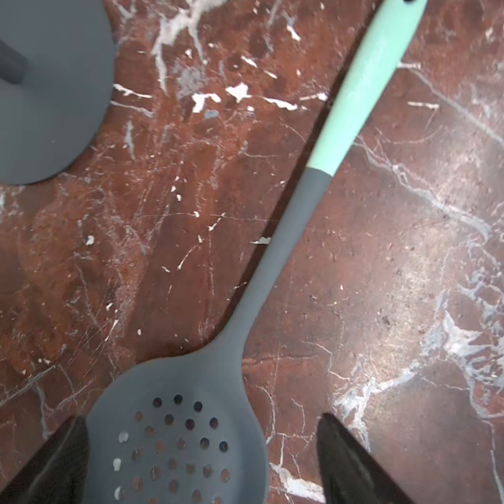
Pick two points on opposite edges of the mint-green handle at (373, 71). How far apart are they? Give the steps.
Physical size ≈ 2.1 cm
Edges: (352, 60), (389, 79)
Size in the image = √((389 − 352)² + (79 − 60)²) = 42 px
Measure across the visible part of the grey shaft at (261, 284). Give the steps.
Physical size ≈ 10.6 cm
Edges: (230, 348), (319, 170)
Size in the image = √((319 − 230)² + (348 − 170)²) = 199 px
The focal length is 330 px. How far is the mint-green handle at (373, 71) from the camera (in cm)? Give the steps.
Distance = focal length × physical size ÷ size in the image = 330 × 2.1 ÷ 42 = 16.5 cm
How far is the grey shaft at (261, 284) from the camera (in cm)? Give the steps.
Distance = focal length × physical size ÷ size in the image = 330 × 10.6 ÷ 199 = 17.6 cm
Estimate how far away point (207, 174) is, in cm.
19.7
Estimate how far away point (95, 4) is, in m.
0.201
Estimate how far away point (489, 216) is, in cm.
16.9
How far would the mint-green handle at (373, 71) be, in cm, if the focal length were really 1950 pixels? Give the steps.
Distance = focal length × physical size ÷ size in the image = 1950 × 2.1 ÷ 42 = 97.5 cm
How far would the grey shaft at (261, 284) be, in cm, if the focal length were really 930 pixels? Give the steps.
Distance = focal length × physical size ÷ size in the image = 930 × 10.6 ÷ 199 = 49.5 cm
